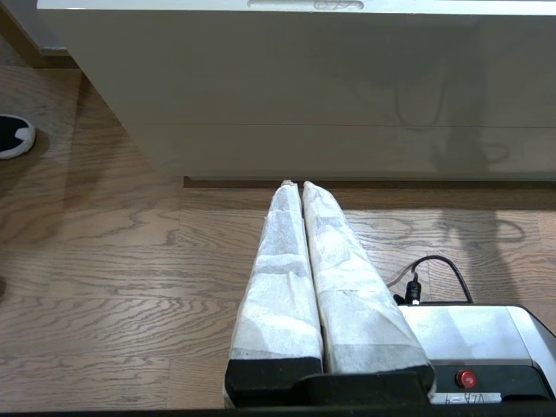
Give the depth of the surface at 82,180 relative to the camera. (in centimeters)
97.0
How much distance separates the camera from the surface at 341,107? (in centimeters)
59.3
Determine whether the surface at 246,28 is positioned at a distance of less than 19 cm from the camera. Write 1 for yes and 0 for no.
0
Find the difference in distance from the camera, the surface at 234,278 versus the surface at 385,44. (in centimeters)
46.4
